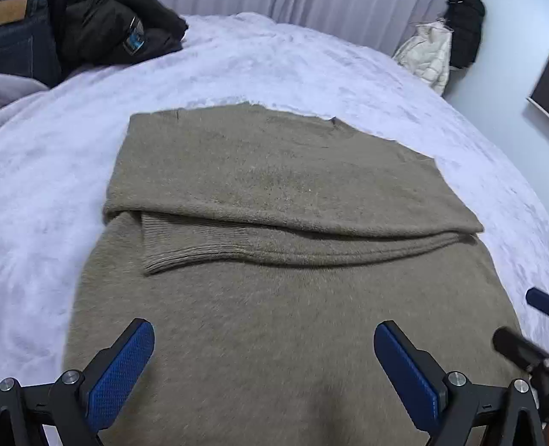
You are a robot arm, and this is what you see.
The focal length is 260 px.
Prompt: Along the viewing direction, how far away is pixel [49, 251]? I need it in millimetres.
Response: About 155 millimetres.

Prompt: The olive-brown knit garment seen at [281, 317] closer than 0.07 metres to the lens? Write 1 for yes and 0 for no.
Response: 0

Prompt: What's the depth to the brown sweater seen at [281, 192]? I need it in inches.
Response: About 9 inches.

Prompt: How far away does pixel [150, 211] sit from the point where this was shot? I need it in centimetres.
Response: About 19 centimetres.

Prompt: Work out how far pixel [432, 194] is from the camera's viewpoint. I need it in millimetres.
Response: About 304 millimetres.

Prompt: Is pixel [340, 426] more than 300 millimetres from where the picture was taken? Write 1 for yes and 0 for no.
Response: 0

